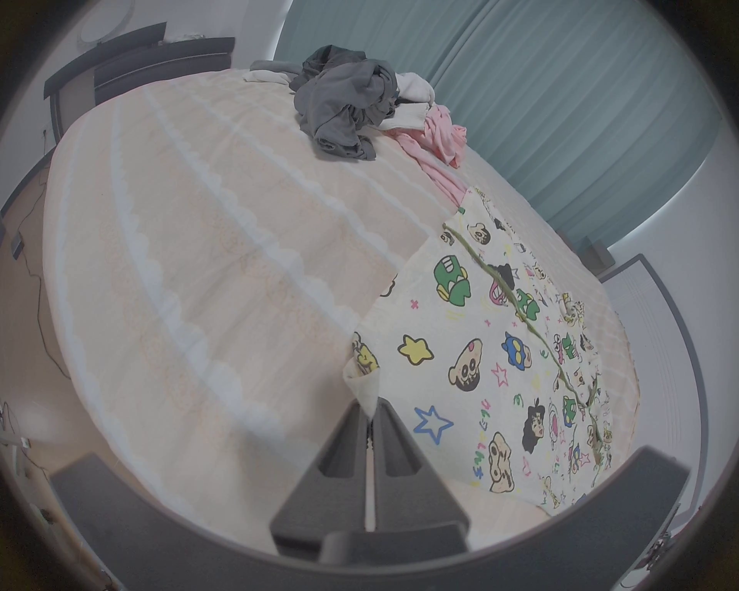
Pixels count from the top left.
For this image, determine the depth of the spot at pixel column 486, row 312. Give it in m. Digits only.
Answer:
0.180
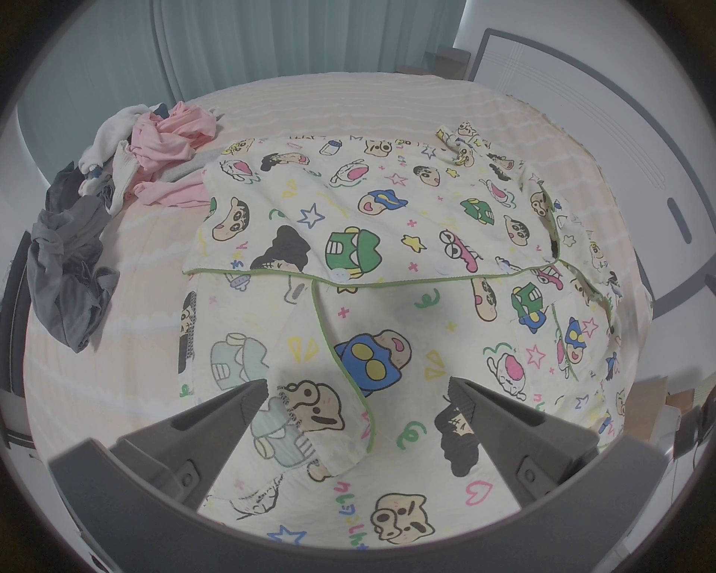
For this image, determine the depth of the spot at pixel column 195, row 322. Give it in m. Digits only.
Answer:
0.127
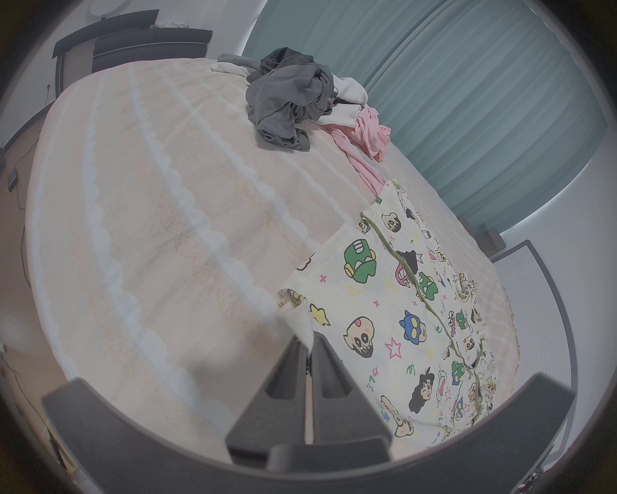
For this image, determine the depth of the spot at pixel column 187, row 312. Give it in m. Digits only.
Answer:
0.087
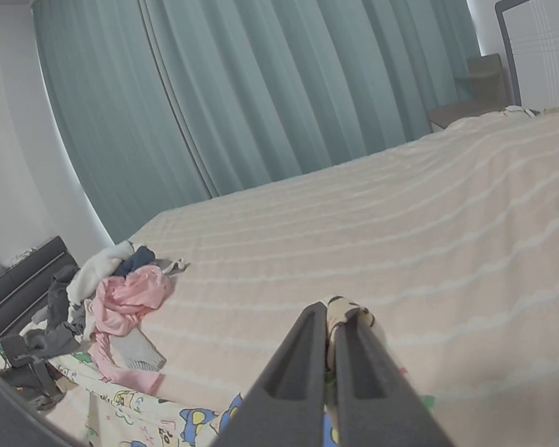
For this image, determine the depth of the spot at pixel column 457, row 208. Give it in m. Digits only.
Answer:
0.384
